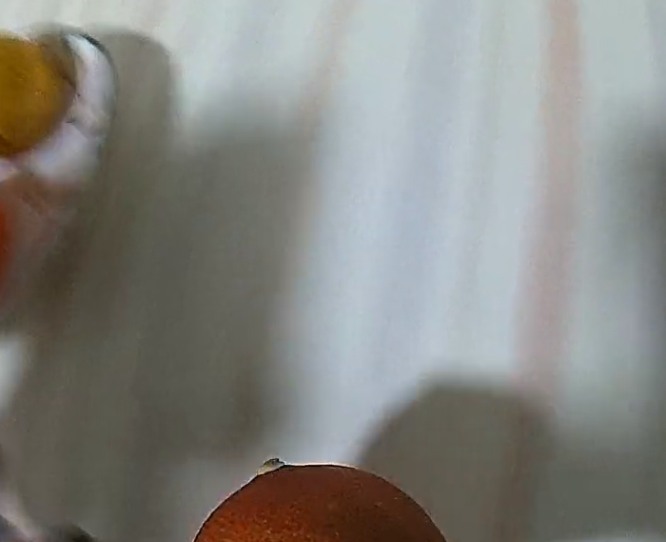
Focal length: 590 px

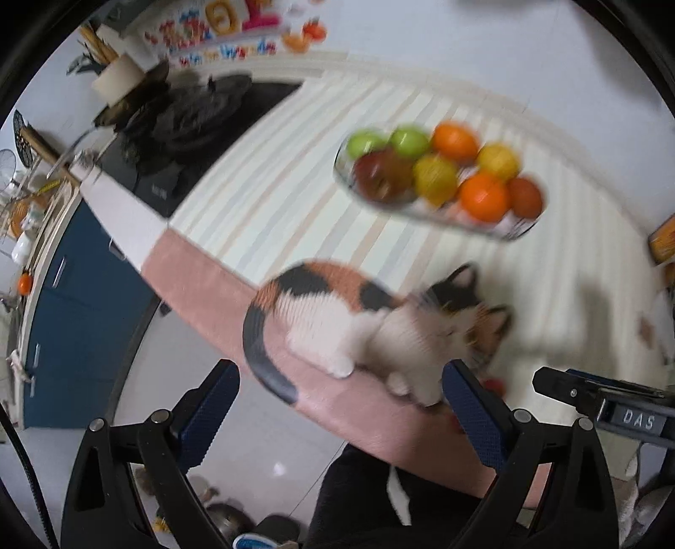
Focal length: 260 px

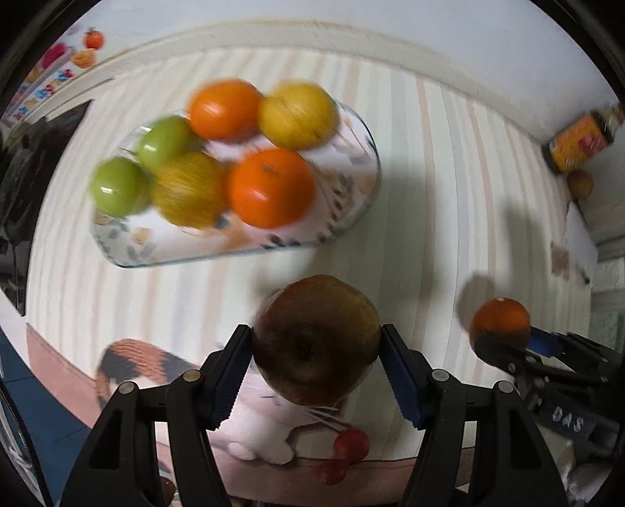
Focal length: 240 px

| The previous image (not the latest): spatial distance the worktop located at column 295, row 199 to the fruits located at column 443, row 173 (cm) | 18.6 |
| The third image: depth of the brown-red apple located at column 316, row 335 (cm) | 8.8 |
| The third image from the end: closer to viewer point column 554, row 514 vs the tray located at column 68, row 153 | point column 554, row 514 |
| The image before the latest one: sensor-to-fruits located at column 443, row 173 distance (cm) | 24.0 |
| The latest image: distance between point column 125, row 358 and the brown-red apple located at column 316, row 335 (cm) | 20.9 |
